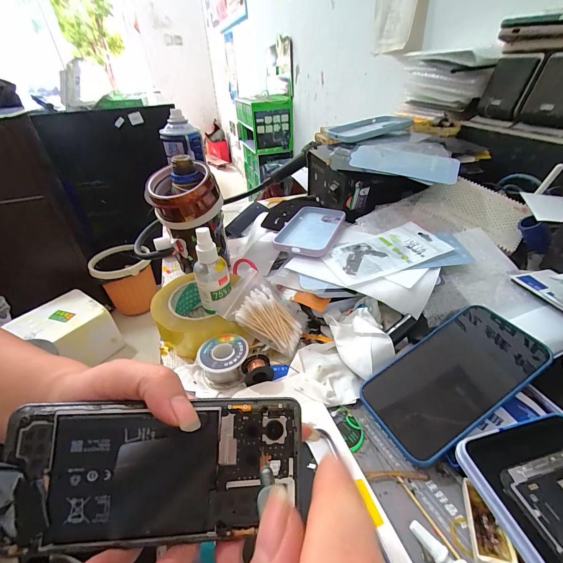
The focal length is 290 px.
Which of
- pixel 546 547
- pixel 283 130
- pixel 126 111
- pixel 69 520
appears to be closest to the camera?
pixel 69 520

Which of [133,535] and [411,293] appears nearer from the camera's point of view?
[133,535]

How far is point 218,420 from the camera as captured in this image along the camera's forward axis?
0.174 m

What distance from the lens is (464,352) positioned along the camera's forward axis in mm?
310

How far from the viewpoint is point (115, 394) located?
16.9 cm

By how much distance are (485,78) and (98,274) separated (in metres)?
1.429

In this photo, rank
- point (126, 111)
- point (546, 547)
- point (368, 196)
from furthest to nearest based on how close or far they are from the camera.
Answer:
point (126, 111), point (368, 196), point (546, 547)

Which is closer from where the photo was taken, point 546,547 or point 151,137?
point 546,547

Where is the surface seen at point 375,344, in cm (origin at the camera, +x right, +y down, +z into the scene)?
(9.7, 6.4, 30.0)

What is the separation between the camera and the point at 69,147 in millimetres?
1231

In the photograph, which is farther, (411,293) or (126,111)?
(126,111)

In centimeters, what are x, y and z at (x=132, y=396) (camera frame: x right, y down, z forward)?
(-8.7, 6.7, 16.9)

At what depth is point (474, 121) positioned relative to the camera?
0.563 meters

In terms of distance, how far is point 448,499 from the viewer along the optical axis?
0.225m

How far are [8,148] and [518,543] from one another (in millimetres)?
1787

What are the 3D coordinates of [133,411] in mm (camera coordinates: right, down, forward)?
(-86, 75, 169)

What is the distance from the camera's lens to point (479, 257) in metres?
0.365

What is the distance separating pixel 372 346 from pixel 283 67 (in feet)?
6.311

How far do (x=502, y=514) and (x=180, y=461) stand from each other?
0.689 ft

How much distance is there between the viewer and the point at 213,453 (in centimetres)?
17.1

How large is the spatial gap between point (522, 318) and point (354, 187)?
0.285 m

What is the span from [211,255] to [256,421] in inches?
7.66

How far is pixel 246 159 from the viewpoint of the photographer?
1850 millimetres
